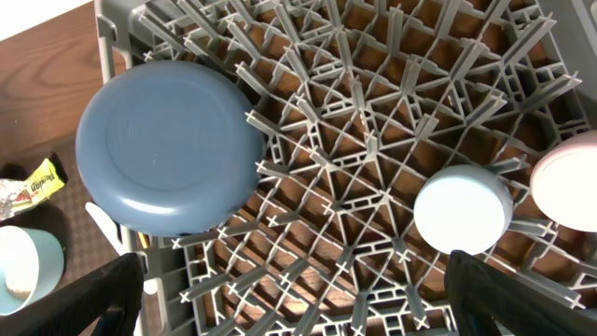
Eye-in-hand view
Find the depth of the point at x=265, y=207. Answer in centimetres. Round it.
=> I'd estimate 36 centimetres.
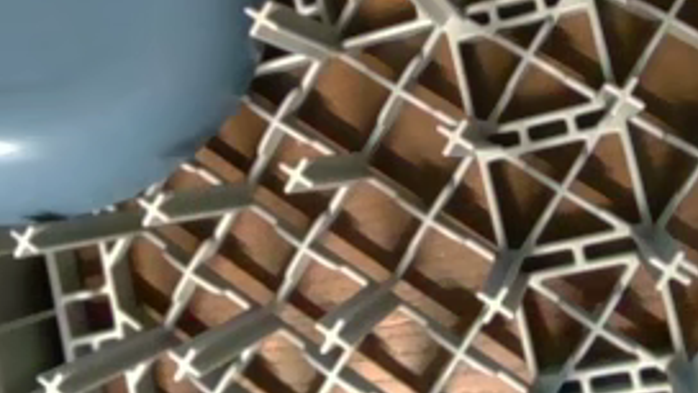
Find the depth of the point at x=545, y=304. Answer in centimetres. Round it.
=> I'd estimate 34 centimetres.
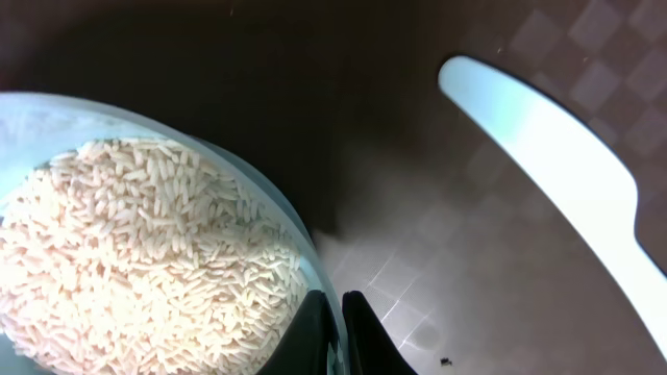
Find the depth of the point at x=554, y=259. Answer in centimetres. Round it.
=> I'd estimate 12 centimetres.
